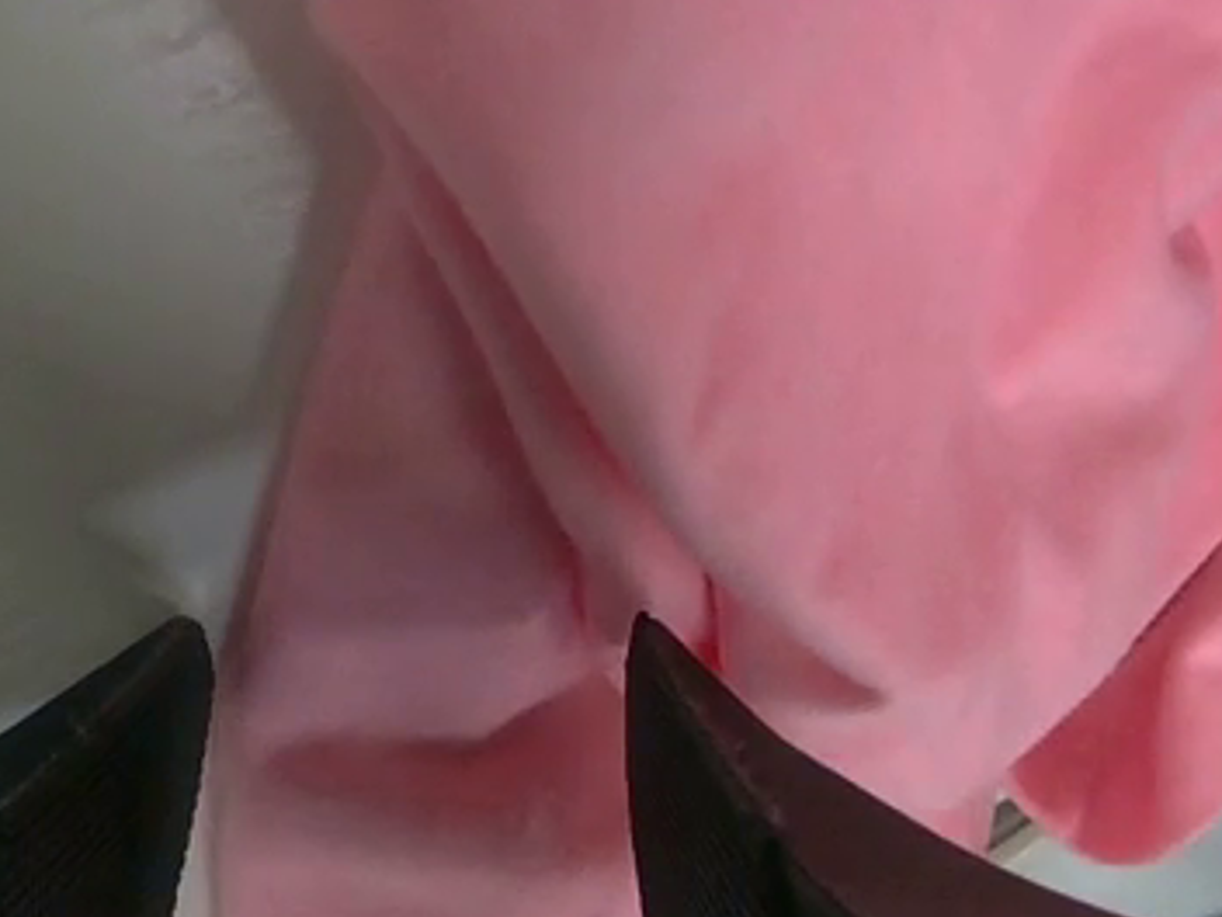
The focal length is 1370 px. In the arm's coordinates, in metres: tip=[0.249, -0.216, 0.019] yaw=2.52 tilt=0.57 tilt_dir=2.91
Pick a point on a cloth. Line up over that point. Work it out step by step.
Cloth: pixel (959, 234)
Where the gripper would land: (386, 615)
Error right in the image ≈ 0.072 m
Error up in the image ≈ 0.030 m
Image right, in the arm's axes = (cos(yaw), sin(yaw)) = (cos(2.52), sin(2.52)) = (-0.813, 0.582)
Image up, in the arm's axes = (-sin(yaw), cos(yaw)) = (-0.582, -0.813)
Move = error right × image right + error up × image up = 0.072 × (-0.813, 0.582) + 0.030 × (-0.582, -0.813) = (-0.076, 0.018) m
New position = tip + move = (0.249, -0.216) + (-0.076, 0.018) = (0.173, -0.198) m
Distance to move = √((-0.076)² + 0.018²) = 0.078 m
Lined up before moving (within 0.02 m)? 0.078 ≥ 0.02, so no
